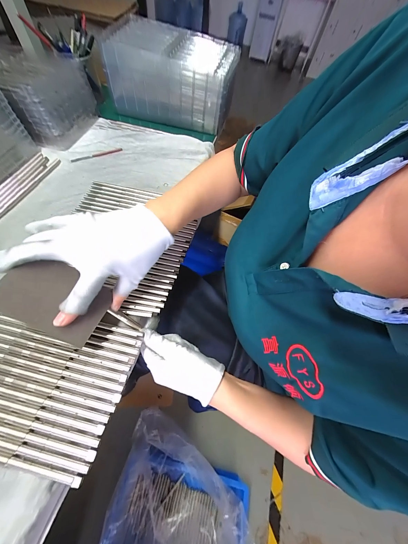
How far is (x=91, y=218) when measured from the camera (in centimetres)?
23.0

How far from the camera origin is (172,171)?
43.5 centimetres

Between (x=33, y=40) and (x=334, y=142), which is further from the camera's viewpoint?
(x=33, y=40)

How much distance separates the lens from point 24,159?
0.41 meters

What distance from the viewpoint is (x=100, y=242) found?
0.726 ft

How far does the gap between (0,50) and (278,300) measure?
760 millimetres

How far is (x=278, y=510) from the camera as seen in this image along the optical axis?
0.72 m

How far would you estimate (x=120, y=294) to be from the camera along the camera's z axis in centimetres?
24.5

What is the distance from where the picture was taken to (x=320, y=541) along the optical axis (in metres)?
0.71

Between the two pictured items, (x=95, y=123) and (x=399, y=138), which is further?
(x=95, y=123)

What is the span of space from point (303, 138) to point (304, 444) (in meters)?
0.34

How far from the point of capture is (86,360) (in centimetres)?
24.2

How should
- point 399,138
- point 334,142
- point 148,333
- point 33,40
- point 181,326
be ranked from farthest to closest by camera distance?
1. point 33,40
2. point 181,326
3. point 148,333
4. point 334,142
5. point 399,138

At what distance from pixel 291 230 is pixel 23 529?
36.8 cm

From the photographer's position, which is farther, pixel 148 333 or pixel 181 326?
pixel 181 326

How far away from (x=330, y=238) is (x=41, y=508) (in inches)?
14.05

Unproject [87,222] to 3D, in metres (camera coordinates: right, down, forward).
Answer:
(-0.130, -0.055, 0.228)

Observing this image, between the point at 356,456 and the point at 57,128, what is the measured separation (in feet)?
2.24

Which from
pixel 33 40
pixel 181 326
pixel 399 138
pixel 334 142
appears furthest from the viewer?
pixel 33 40

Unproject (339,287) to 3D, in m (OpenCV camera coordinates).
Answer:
(0.101, 0.011, 0.152)

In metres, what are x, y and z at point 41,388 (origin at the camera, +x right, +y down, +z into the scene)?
(-0.180, 0.129, 0.225)

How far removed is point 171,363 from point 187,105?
55.4 cm

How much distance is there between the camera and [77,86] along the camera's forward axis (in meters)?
0.47
